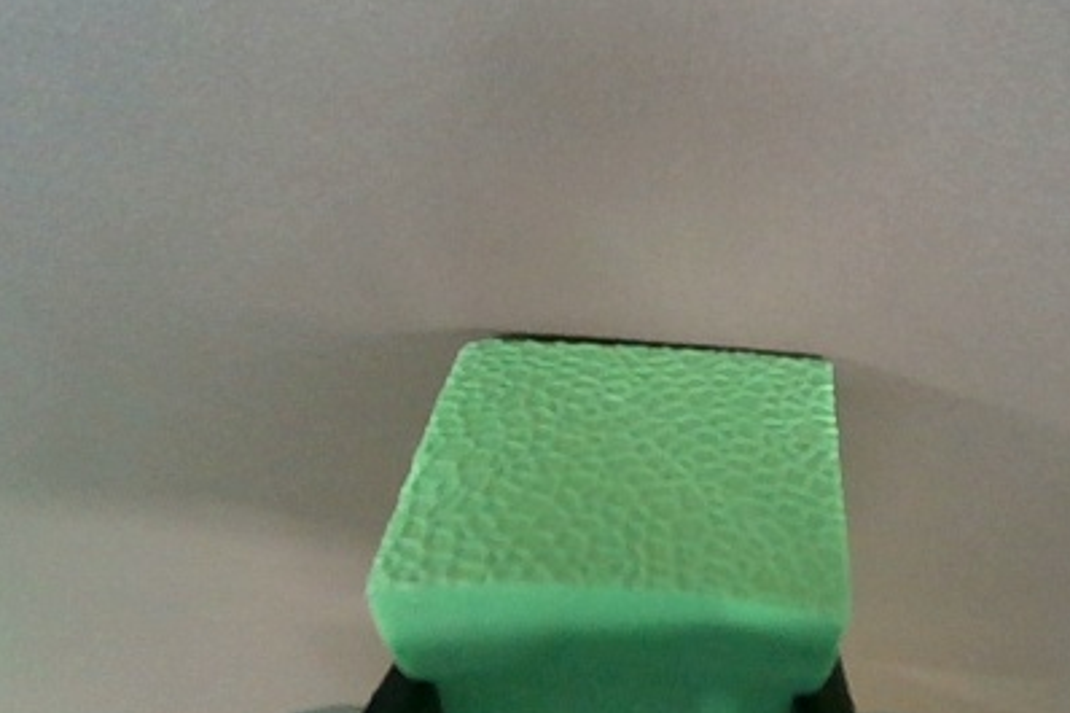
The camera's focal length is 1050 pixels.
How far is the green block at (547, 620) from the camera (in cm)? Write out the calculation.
True span ~ 5.7 cm
Edges: (373, 607), (836, 642)
Apparent span = sqrt((836 - 373)**2 + (642 - 607)**2) = 464 px
Depth = focal length * true span / apparent span = 1050 * 5.7 / 464 = 12.9 cm
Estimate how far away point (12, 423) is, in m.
0.200
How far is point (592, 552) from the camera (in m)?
0.132
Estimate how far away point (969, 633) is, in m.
0.202
